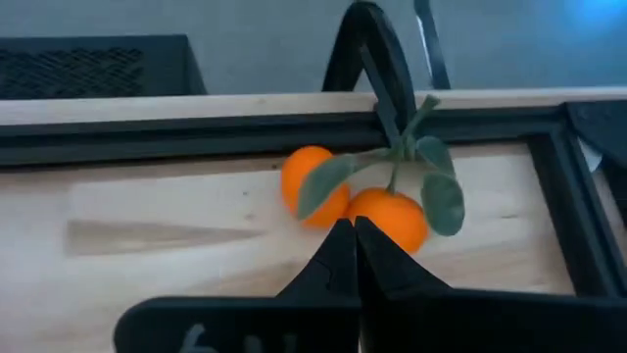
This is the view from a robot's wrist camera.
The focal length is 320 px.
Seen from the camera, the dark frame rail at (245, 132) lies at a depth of 190 millimetres.
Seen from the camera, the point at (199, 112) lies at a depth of 192 millimetres.
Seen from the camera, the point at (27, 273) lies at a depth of 163 millimetres.
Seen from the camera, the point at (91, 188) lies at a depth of 179 millimetres.
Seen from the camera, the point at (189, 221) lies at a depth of 181 millimetres.
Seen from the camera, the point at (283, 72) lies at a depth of 1210 millimetres.
